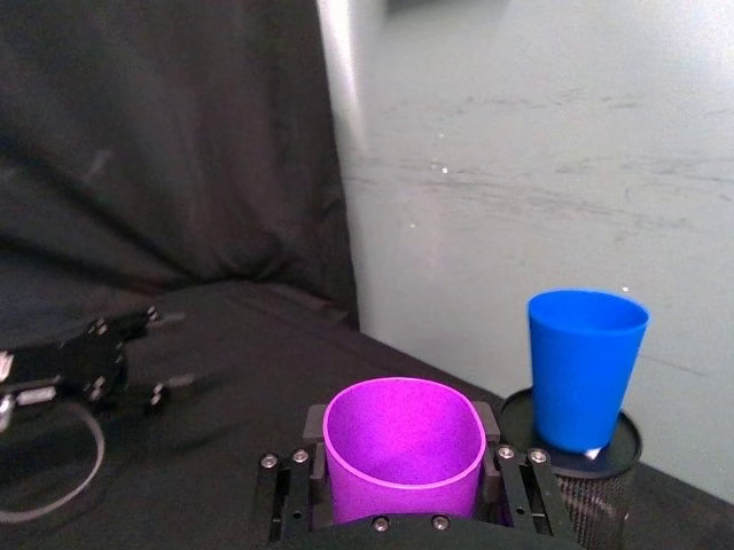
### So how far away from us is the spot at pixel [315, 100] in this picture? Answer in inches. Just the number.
31.7

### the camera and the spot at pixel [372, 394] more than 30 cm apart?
No

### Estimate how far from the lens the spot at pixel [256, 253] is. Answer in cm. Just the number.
81.9

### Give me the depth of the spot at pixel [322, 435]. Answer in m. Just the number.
0.148

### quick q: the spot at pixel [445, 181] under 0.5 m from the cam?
No

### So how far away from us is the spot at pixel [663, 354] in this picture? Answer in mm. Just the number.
593

